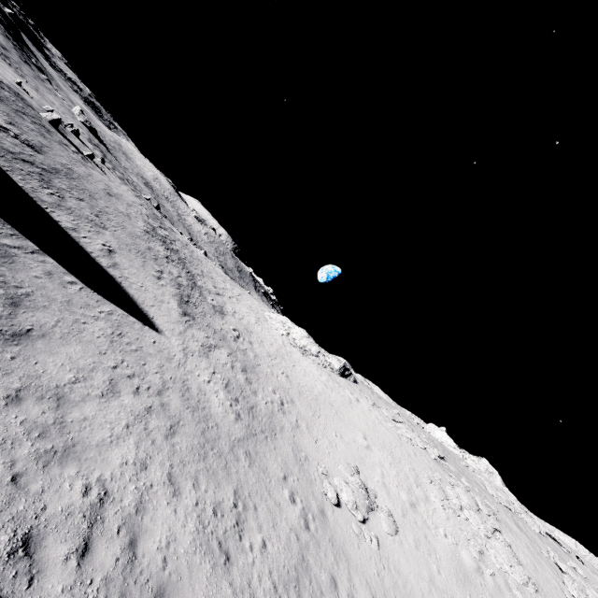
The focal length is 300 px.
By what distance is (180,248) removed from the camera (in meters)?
39.5

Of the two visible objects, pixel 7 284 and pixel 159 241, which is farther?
pixel 159 241

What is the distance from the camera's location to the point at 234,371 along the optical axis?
20.3 meters

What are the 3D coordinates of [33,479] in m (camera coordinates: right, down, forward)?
(-5.75, 3.91, 6.47)

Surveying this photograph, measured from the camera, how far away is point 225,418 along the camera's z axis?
15.0 m

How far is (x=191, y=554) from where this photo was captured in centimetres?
789

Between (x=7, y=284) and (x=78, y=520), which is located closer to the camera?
(x=78, y=520)

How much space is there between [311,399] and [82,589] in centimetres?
2086

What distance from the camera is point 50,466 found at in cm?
698

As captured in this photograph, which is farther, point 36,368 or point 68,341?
point 68,341

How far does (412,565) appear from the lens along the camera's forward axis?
50.4ft

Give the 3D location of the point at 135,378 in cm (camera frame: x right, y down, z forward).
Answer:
(-659, 321, 1201)

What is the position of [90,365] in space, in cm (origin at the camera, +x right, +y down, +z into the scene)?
(-740, 237, 1060)

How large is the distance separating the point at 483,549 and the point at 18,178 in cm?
3631

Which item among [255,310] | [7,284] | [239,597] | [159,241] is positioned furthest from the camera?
[255,310]

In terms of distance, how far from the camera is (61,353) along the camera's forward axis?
32.8 feet

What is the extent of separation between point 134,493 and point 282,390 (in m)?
15.8

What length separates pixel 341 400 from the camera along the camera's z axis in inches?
1180

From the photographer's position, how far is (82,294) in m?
13.6

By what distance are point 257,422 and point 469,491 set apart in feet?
70.6

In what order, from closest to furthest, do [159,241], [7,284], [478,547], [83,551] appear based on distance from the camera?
[83,551], [7,284], [478,547], [159,241]

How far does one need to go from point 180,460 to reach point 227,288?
111 feet

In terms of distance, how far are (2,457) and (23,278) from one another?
7.66 meters
